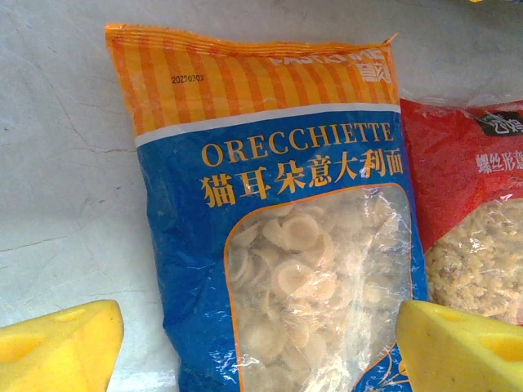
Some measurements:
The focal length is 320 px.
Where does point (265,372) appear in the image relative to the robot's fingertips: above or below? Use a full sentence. Point (265,372) appears below the robot's fingertips in the image.
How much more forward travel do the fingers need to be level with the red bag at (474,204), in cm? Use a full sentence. Only counting the approach direction, the red bag at (474,204) is forward of the fingertip plane by 12.5 cm.
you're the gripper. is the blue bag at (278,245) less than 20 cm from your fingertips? Yes
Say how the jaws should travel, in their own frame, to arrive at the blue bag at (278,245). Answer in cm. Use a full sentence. Using the gripper's own axes, the move from the fingertips to the blue bag at (278,245) is 1.1 cm right, 2.5 cm down and 7.4 cm forward.
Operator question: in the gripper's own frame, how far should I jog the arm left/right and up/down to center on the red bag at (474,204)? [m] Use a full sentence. The alignment correction needed for the red bag at (474,204) in the gripper's own frame is 0.149 m right and 0.028 m down.
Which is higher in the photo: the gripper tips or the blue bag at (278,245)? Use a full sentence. The blue bag at (278,245) is higher in the photo.
